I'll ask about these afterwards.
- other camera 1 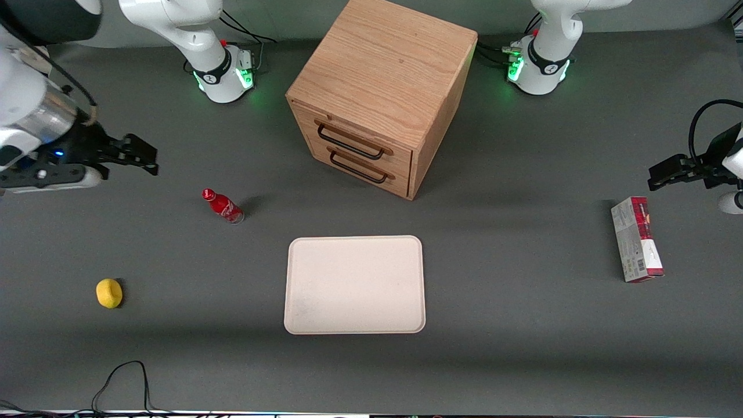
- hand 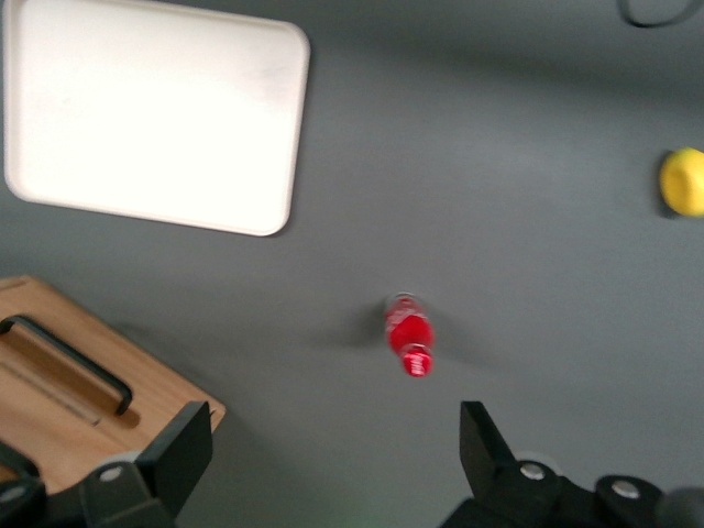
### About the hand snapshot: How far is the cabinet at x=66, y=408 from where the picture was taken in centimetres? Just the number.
45.8

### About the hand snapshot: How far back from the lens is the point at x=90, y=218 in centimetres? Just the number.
58.9

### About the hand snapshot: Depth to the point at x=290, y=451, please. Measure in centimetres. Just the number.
64.5

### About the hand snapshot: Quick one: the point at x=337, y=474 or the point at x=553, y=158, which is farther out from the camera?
point at x=337, y=474

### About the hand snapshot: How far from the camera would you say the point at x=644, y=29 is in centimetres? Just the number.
53.4

